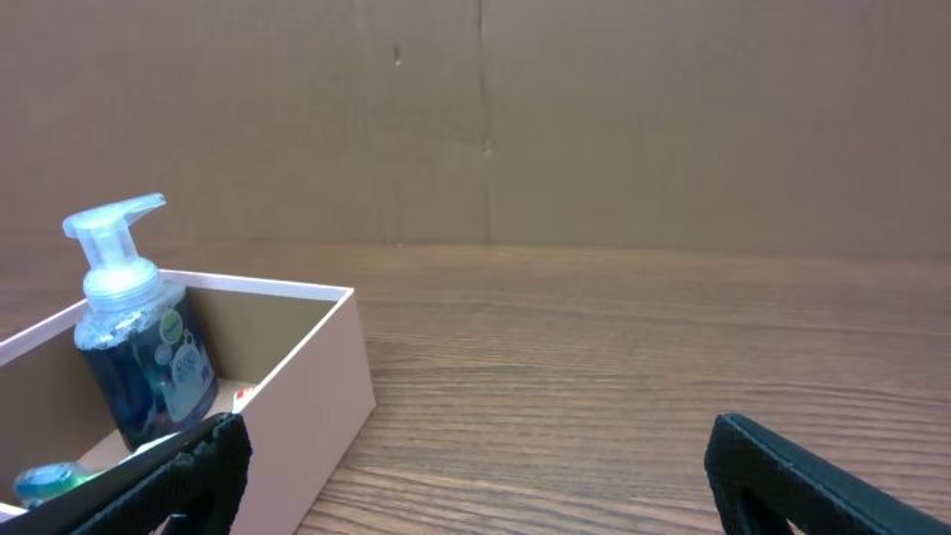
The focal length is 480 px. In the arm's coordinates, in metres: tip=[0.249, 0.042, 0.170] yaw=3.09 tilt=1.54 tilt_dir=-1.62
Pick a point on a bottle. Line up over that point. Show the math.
Bottle: pixel (137, 335)
Spot straight below the gripper: below the image
Gap right in the image ~ -0.222 m
Gap up in the image ~ 0.184 m
Image right, in the arm's axes = (cos(yaw), sin(yaw)) = (cos(3.09), sin(3.09)) = (-0.999, 0.052)
Image up, in the arm's axes = (-sin(yaw), cos(yaw)) = (-0.052, -0.999)
Move = gap right * image right + gap up * image up = -0.222 * (-0.999, 0.052) + 0.184 * (-0.052, -0.999) = (0.212, -0.195) m
New position = tip + move = (0.249, 0.042) + (0.212, -0.195) = (0.461, -0.153) m
Distance to move = sqrt(0.212**2 + (-0.195)**2) = 0.288 m
Lined up already (within 0.02 m)? 0.288 >= 0.02, so no
